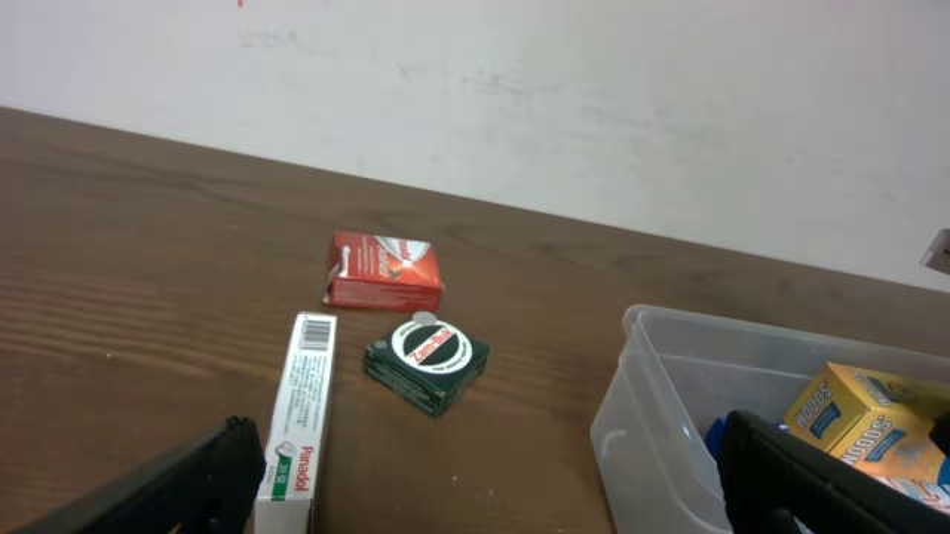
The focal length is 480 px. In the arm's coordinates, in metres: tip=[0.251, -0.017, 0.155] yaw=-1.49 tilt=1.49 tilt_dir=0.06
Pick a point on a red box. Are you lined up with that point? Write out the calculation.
Red box: pixel (383, 270)
Going straight down, the gripper lands: below the image
Offset right in the image ≈ -0.043 m
Offset up in the image ≈ 0.265 m
Image right, in the arm's axes = (cos(yaw), sin(yaw)) = (cos(-1.49), sin(-1.49)) = (0.081, -0.997)
Image up, in the arm's axes = (-sin(yaw), cos(yaw)) = (0.997, 0.081)
Move = offset right * image right + offset up * image up = -0.043 * (0.081, -0.997) + 0.265 * (0.997, 0.081) = (0.261, 0.064) m
Goal = tip + move = (0.251, -0.017) + (0.261, 0.064) = (0.512, 0.047) m
Length of the move = sqrt(0.261^2 + 0.064^2) = 0.269 m
Lined up (within 0.02 m)? 0.269 >= 0.02, so no
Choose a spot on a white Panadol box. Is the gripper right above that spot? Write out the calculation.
White Panadol box: pixel (302, 423)
Going straight down, the gripper lands: below the image
Offset right in the image ≈ -0.054 m
Offset up in the image ≈ 0.093 m
Image right, in the arm's axes = (cos(yaw), sin(yaw)) = (cos(-1.49), sin(-1.49)) = (0.081, -0.997)
Image up, in the arm's axes = (-sin(yaw), cos(yaw)) = (0.997, 0.081)
Move = offset right * image right + offset up * image up = -0.054 * (0.081, -0.997) + 0.093 * (0.997, 0.081) = (0.088, 0.061) m
Goal = tip + move = (0.251, -0.017) + (0.088, 0.061) = (0.339, 0.044) m
Length of the move = sqrt(0.088^2 + 0.061^2) = 0.107 m
Lined up (within 0.02 m)? 0.107 >= 0.02, so no
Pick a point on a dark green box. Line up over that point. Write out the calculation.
Dark green box: pixel (428, 364)
Going straight down, the gripper lands: below the image
Offset right in the image ≈ 0.004 m
Offset up in the image ≈ 0.176 m
Image right, in the arm's axes = (cos(yaw), sin(yaw)) = (cos(-1.49), sin(-1.49)) = (0.081, -0.997)
Image up, in the arm's axes = (-sin(yaw), cos(yaw)) = (0.997, 0.081)
Move = offset right * image right + offset up * image up = 0.004 * (0.081, -0.997) + 0.176 * (0.997, 0.081) = (0.176, 0.010) m
Goal = tip + move = (0.251, -0.017) + (0.176, 0.010) = (0.427, -0.007) m
Length of the move = sqrt(0.176^2 + 0.010^2) = 0.176 m
Already lined up (within 0.02 m)? 0.176 >= 0.02, so no
